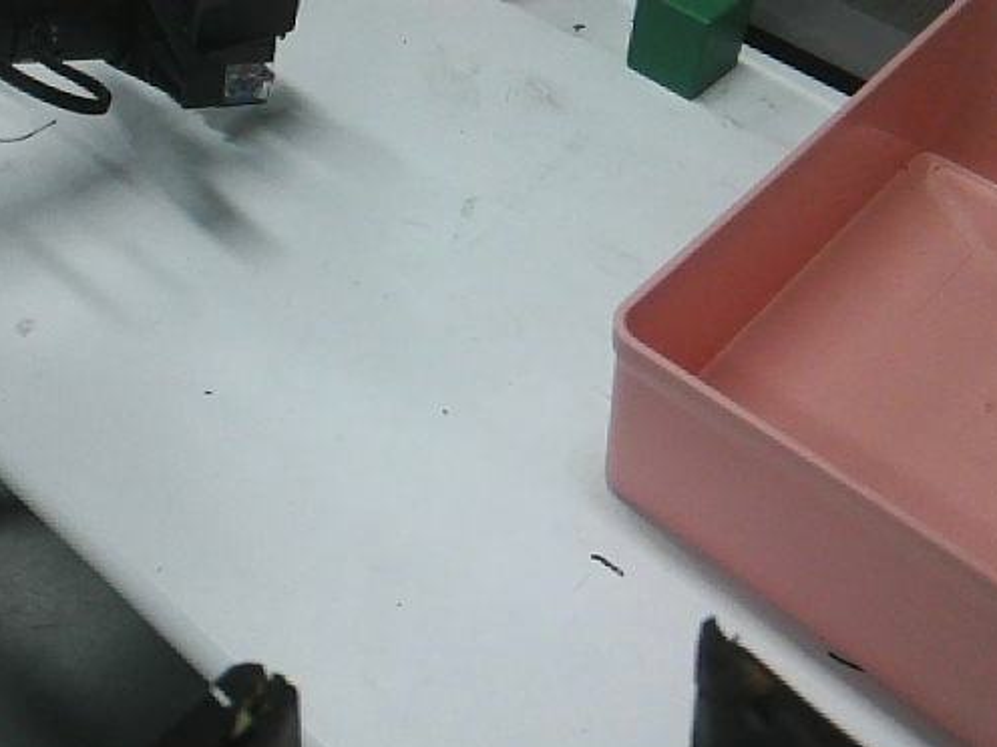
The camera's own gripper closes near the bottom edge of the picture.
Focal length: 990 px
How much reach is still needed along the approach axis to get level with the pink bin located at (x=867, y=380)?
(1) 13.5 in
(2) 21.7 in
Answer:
(1) 13.5 in
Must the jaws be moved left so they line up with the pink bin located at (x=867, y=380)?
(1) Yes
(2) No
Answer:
(2) No
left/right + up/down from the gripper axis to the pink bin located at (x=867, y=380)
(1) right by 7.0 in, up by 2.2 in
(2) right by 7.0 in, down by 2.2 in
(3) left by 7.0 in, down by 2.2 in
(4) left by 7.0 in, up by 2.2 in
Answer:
(2) right by 7.0 in, down by 2.2 in
